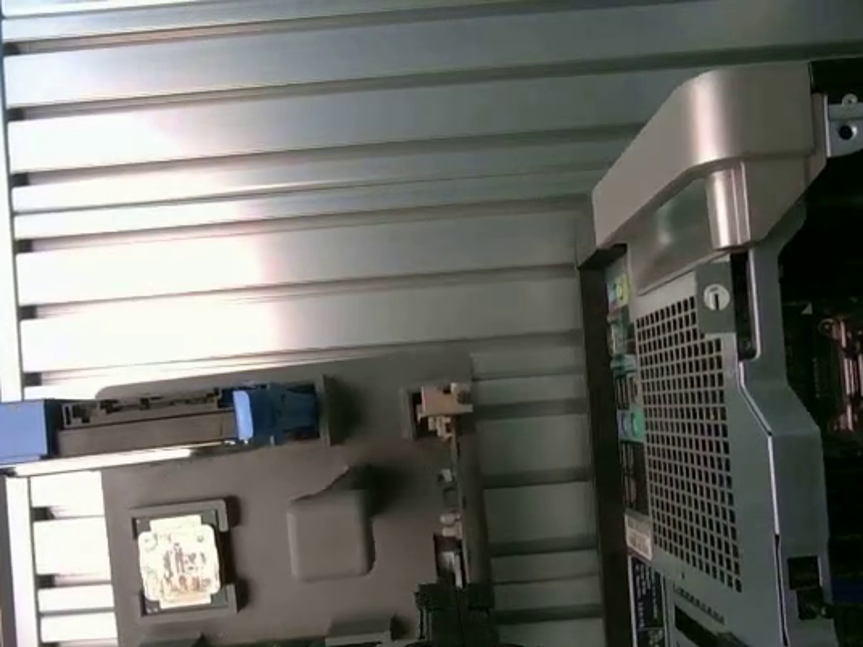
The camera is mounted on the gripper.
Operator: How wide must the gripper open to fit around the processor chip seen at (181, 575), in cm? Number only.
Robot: 4.4
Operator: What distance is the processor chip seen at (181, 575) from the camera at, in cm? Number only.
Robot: 34.6
